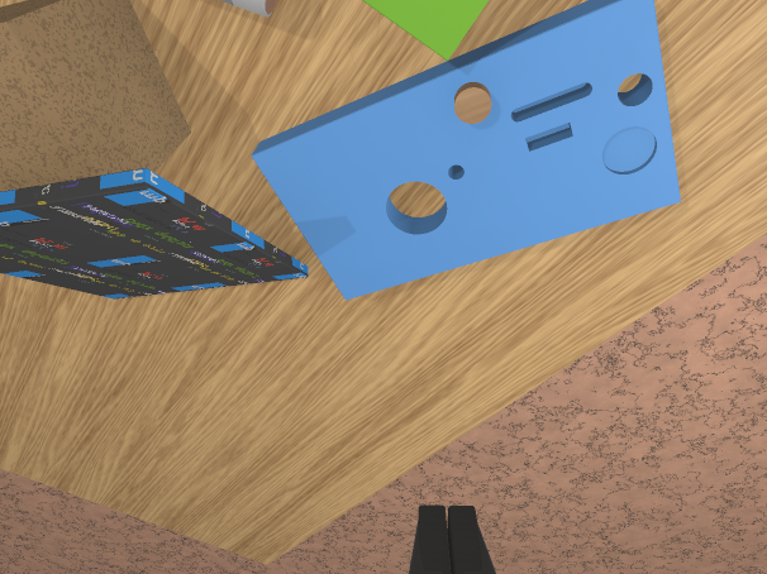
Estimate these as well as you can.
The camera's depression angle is 50 degrees.
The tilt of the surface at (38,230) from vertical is 51 degrees.
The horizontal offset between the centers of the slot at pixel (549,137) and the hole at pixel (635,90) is 42 mm.
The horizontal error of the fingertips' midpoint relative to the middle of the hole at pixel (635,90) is 93 mm.
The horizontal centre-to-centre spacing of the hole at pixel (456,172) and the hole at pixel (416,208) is 31 mm.
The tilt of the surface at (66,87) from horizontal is 90 degrees.
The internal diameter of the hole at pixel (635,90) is 15 mm.
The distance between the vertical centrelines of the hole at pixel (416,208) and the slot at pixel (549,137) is 78 mm.
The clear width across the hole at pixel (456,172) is 9 mm.
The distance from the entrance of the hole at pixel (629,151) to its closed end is 3 mm.
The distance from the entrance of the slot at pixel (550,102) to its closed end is 12 mm.
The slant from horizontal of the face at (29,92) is 0 degrees.
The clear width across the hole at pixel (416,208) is 34 mm.
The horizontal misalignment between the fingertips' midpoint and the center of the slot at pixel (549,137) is 51 mm.
